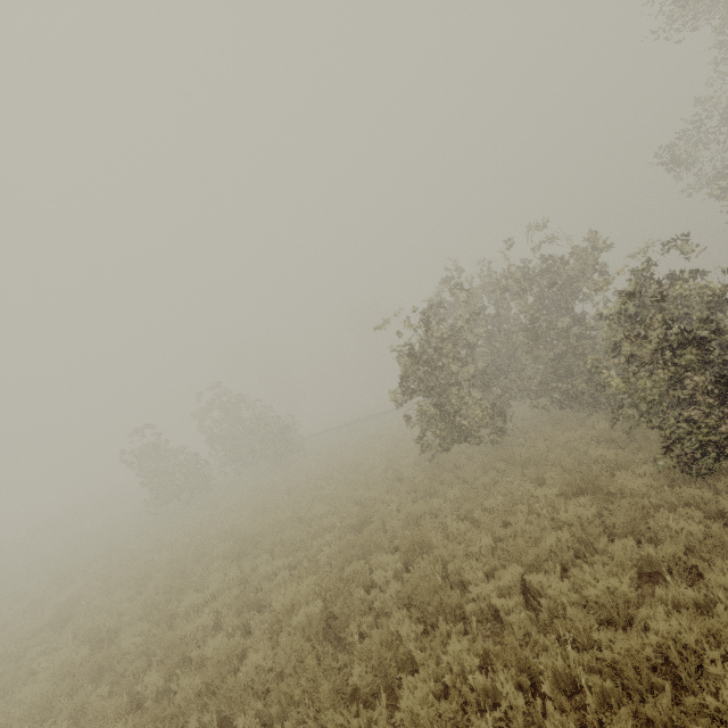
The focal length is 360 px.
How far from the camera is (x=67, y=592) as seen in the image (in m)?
13.1

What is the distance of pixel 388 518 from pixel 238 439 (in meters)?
19.8

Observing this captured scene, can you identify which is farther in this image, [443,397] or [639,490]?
[443,397]

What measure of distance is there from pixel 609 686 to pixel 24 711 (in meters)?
9.49

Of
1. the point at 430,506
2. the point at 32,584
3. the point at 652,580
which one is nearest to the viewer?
the point at 652,580

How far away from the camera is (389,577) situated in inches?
292

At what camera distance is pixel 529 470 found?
33.3 ft

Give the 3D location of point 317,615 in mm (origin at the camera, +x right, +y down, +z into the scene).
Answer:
(-833, 4553, 6578)

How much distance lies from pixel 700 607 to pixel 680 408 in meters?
3.67

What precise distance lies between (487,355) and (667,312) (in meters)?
6.70

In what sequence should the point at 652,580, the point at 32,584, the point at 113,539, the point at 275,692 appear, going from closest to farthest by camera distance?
the point at 275,692 < the point at 652,580 < the point at 32,584 < the point at 113,539

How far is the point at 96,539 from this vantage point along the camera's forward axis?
2162cm

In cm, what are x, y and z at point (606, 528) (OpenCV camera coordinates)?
(471, 319, 706)

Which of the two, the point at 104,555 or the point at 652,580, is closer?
the point at 652,580

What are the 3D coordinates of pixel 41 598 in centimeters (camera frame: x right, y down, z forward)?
(-1189, 866, 1342)

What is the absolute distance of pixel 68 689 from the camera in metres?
7.23

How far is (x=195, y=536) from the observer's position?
14.5m

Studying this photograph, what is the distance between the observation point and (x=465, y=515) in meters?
9.02

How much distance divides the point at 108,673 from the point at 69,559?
620 inches

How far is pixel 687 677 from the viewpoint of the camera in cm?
369

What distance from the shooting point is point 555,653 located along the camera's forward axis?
14.7ft
